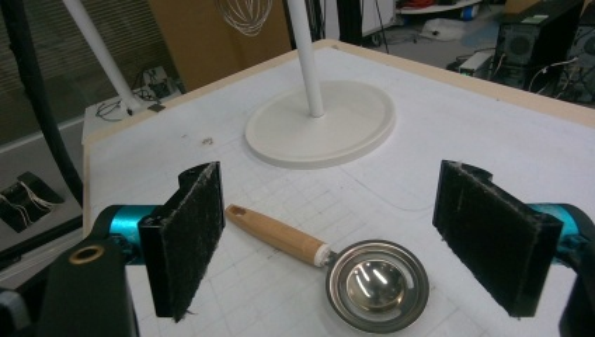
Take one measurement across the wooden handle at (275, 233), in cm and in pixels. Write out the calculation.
Physical size ≈ 2.2 cm
Edge pixels: (270, 245), (281, 222)
Size in pixels = √((281 - 270)² + (245 - 222)²) = 25 px
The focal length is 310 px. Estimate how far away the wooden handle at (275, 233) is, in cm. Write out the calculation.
Distance = focal length × physical size / size in pixels = 310 × 2.2 / 25 = 27.3 cm
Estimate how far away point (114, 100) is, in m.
2.345
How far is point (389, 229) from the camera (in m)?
0.266
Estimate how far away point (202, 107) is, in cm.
55.2
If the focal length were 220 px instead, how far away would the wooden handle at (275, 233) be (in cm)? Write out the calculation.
Distance = focal length × physical size / size in pixels = 220 × 2.2 / 25 = 19.4 cm
